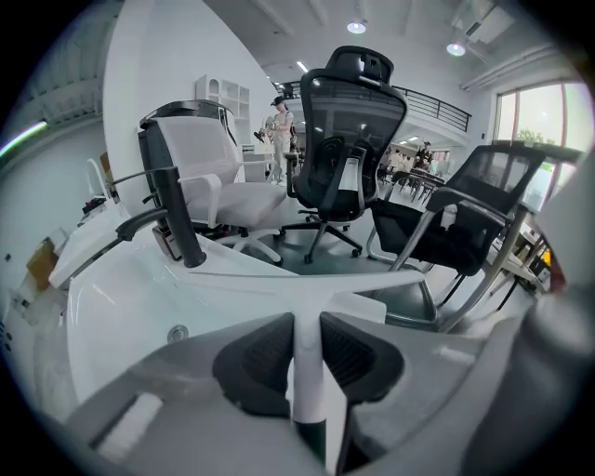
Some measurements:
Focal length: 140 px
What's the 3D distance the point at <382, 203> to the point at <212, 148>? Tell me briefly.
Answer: The Euclidean distance from the point at <382, 203> to the point at <212, 148> measures 40.0 in.
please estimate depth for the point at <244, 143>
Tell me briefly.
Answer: The distance between the lens and the point at <244, 143> is 86.9 in.
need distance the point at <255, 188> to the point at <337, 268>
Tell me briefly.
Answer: The distance of the point at <255, 188> from the point at <337, 268> is about 27.6 in.
